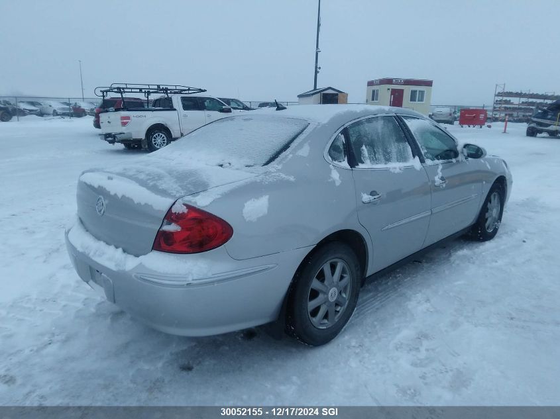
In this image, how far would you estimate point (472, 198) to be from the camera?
13.4 feet

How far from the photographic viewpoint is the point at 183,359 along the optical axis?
2588 mm

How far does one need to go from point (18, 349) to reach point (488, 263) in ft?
13.5

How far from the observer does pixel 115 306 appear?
318 centimetres

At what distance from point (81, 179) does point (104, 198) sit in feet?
1.54

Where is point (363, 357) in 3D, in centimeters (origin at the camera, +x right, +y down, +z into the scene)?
(55, 97, 260)

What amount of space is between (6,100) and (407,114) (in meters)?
37.8

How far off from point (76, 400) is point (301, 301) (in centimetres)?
138

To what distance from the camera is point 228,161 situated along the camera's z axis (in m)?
2.71

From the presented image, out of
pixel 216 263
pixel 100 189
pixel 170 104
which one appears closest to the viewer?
pixel 216 263

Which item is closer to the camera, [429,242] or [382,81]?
[429,242]

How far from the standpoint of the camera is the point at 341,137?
2.83 meters

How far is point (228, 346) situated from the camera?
2736 millimetres

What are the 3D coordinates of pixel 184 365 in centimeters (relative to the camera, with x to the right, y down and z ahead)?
(-61, 100, 253)

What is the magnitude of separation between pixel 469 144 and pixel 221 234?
124 inches

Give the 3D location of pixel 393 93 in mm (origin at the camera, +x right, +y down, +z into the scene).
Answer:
(8805, -9062, 30859)

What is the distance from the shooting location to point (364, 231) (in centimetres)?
280

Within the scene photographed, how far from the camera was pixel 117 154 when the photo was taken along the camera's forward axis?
38.3 ft

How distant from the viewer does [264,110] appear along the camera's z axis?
3506 mm

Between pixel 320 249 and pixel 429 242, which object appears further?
pixel 429 242

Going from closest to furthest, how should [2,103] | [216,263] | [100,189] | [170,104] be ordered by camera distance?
[216,263]
[100,189]
[170,104]
[2,103]

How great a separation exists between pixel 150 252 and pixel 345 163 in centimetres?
142

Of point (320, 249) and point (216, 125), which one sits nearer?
point (320, 249)
